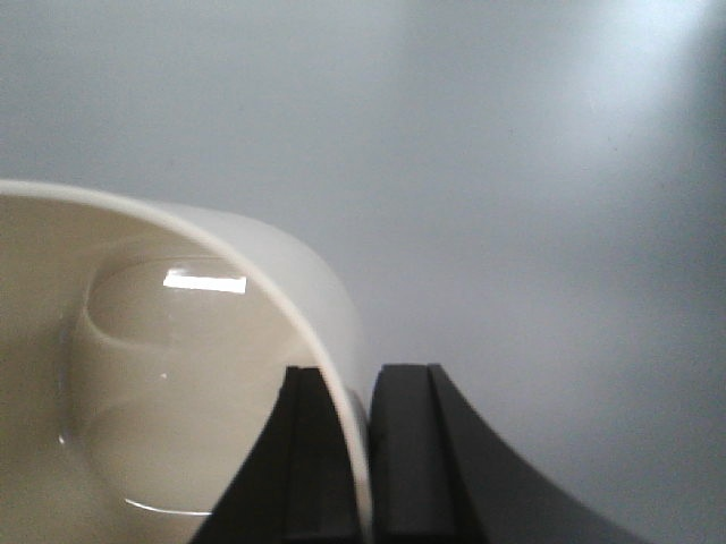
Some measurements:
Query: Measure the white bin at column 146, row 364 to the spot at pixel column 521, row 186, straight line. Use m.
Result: 1.282 m
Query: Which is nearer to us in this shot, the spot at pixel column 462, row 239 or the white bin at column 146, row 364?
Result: the white bin at column 146, row 364
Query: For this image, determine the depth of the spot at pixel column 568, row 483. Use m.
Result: 0.933 m
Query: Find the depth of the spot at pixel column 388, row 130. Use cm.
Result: 148.2 cm
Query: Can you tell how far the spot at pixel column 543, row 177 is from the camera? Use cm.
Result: 135.9 cm
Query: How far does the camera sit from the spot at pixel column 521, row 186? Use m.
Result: 1.349 m
